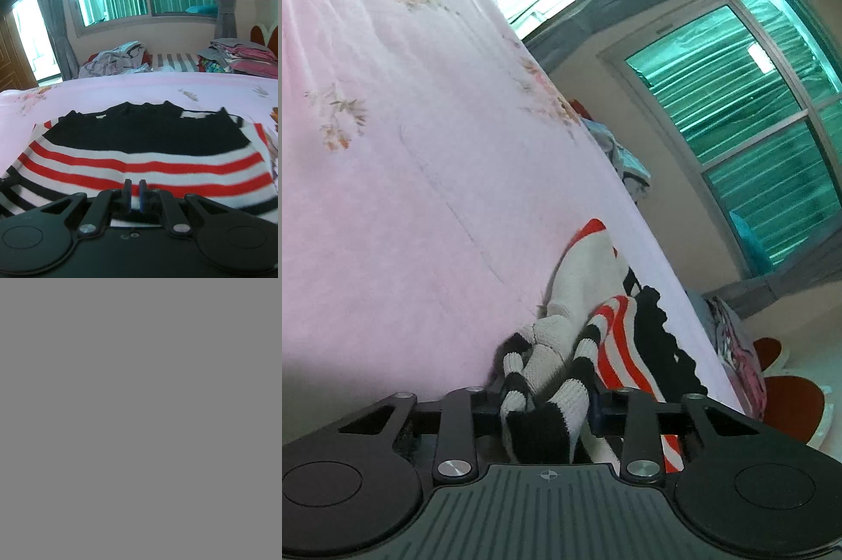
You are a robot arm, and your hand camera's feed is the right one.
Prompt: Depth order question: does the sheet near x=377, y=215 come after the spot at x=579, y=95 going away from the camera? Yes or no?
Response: No.

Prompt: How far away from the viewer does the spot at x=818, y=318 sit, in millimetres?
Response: 1629 millimetres.

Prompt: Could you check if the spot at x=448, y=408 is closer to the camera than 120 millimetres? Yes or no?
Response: Yes.

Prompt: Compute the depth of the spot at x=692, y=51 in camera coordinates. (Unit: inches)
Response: 56.2 inches.

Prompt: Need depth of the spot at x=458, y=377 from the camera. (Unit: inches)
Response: 4.5 inches.

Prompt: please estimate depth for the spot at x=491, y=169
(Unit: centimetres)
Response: 19.1 centimetres.

